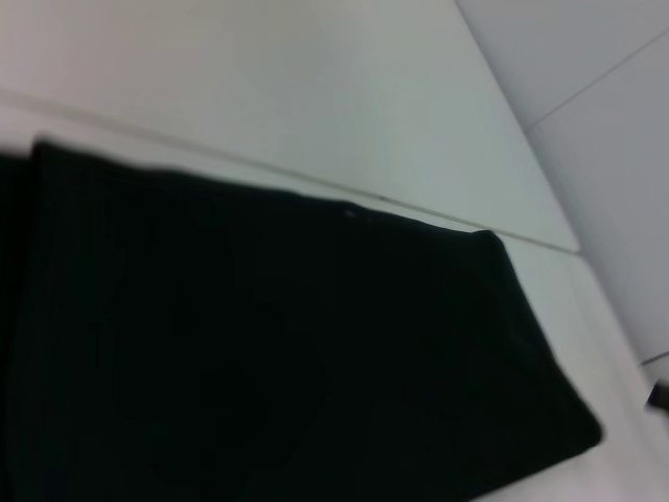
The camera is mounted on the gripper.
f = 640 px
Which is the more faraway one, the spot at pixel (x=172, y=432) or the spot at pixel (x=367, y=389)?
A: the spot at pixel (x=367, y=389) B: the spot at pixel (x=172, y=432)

A

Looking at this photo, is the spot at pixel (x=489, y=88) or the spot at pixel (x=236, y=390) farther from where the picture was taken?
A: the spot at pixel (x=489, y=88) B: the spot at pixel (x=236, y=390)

A

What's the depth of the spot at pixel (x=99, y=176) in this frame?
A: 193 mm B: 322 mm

B

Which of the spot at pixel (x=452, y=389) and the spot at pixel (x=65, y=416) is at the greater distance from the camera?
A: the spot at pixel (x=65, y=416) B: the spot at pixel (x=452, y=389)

B

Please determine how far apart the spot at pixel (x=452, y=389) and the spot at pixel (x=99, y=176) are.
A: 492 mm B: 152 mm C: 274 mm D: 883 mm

C

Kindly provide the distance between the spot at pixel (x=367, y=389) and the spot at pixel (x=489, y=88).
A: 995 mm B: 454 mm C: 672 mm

C

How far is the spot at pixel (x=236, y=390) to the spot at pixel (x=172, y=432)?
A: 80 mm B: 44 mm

B

